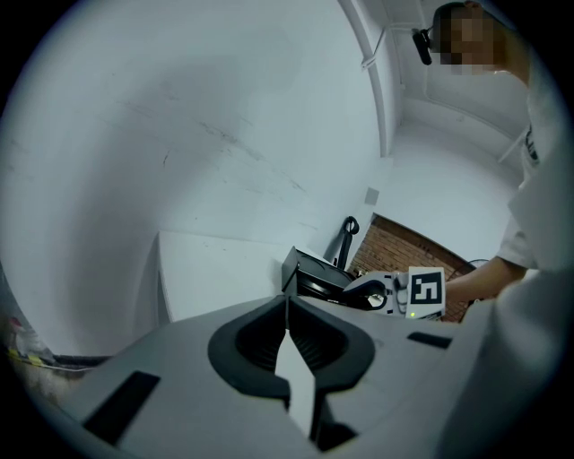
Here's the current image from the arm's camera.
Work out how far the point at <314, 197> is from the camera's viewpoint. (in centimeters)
Around 73.6cm
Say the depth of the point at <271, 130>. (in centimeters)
Around 38.1cm
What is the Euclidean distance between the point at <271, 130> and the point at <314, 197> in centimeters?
Around 43.4cm
